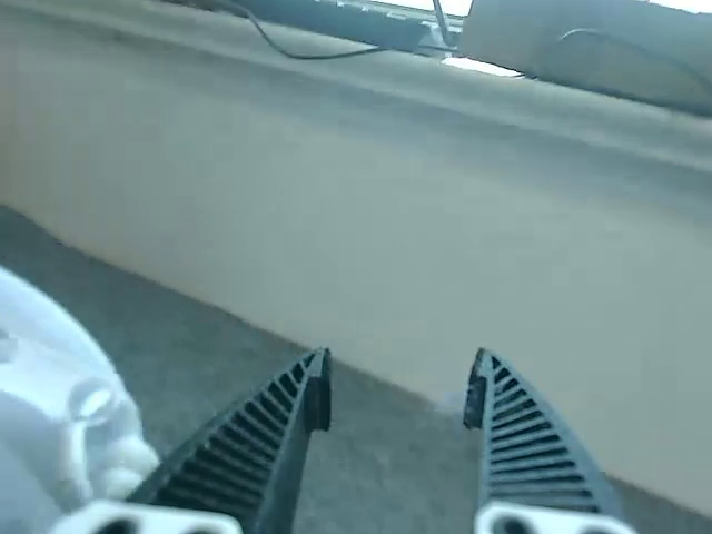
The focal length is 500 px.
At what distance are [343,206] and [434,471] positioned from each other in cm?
22.4

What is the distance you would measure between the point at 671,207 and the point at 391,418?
25.9 centimetres

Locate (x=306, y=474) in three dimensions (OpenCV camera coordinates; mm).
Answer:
(-42, 138, 336)

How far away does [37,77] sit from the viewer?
54.4 centimetres

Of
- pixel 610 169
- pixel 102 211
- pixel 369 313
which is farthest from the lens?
pixel 102 211

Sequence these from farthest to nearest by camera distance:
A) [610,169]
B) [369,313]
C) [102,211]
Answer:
1. [102,211]
2. [369,313]
3. [610,169]

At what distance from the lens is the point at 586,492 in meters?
0.081

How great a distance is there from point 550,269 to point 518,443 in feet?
1.019

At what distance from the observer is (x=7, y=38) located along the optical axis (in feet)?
1.801

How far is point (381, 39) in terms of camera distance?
1.203 ft

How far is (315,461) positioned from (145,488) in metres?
0.289

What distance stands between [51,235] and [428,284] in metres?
0.465

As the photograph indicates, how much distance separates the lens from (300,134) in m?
0.433

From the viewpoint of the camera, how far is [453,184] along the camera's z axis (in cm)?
39.2

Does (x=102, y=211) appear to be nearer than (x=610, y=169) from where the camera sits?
No

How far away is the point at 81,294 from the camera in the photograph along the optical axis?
0.494m

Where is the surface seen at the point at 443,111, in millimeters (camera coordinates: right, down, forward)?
(56, -117, 376)

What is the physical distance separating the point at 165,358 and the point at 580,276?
0.340 meters

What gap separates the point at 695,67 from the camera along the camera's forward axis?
30.6 cm

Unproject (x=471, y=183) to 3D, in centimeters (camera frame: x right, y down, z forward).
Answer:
(7.9, -6.5, 38.6)

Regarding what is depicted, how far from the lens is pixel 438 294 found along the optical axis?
0.421m

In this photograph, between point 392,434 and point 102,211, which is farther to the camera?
point 102,211
